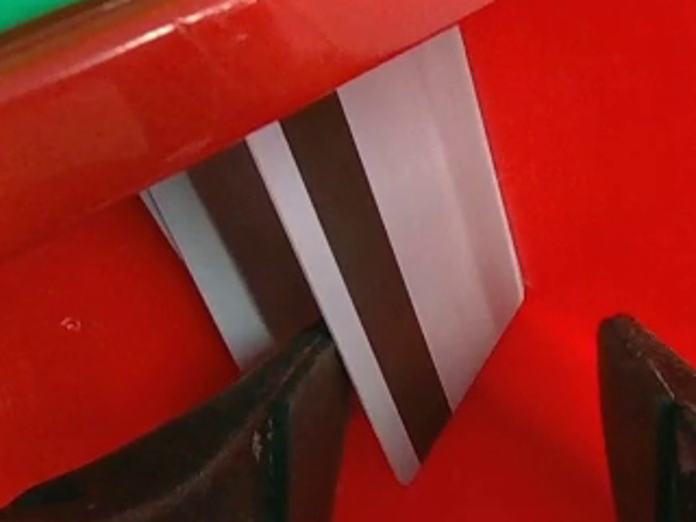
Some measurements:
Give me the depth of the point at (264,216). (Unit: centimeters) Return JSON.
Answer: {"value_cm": 14.0}
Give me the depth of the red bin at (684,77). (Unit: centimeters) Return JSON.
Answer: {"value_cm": 10.2}
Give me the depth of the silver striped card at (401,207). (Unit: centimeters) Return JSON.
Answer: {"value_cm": 15.2}
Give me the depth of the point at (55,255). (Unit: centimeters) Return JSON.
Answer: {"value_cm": 12.8}
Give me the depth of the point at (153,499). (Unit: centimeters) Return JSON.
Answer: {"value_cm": 7.4}
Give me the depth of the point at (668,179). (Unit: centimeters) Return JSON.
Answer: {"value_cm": 11.5}
